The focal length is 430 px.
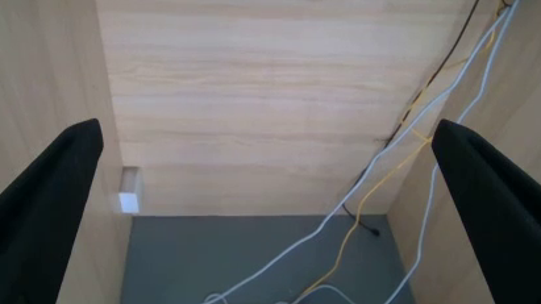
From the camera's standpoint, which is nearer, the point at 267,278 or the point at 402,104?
the point at 402,104

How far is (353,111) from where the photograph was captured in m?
1.088

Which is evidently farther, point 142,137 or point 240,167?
point 240,167

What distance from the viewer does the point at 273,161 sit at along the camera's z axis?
3.860 feet

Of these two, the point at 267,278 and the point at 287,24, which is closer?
the point at 287,24

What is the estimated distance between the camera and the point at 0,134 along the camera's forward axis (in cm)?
44.2

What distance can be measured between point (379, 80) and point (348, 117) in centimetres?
12.0

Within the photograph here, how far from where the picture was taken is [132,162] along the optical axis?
3.615 feet

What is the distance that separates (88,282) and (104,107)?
1.143 ft

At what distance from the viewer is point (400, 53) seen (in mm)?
985

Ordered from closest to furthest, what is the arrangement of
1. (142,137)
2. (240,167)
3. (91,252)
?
(91,252)
(142,137)
(240,167)

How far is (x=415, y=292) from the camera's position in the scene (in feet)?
4.122

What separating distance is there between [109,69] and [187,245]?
1.879 ft

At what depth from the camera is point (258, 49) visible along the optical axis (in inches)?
36.43

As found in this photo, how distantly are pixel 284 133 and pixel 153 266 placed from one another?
515mm

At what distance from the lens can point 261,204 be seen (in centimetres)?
130.7

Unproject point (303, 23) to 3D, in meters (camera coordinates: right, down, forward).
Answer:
(0.066, -0.258, 0.899)

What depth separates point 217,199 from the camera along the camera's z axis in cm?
126.3

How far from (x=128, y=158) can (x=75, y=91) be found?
422 millimetres

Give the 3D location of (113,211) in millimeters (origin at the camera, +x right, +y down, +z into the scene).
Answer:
(-367, 141, 1018)

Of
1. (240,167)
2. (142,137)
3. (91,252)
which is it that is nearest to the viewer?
(91,252)

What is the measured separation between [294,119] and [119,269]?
0.584 m

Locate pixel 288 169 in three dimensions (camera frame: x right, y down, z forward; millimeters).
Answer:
(49, 49, 1208)
